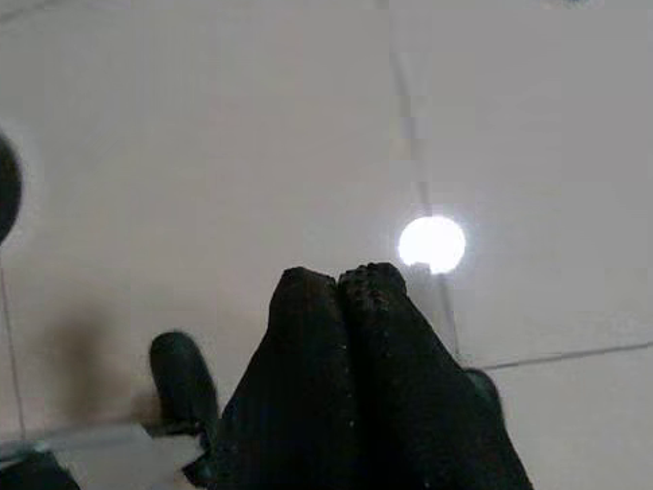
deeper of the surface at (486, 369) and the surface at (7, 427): The surface at (7, 427).
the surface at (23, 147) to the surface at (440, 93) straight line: 56 centimetres.
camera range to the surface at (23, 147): 72 centimetres.
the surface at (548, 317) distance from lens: 60 centimetres.
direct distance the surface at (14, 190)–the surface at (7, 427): 32 centimetres.
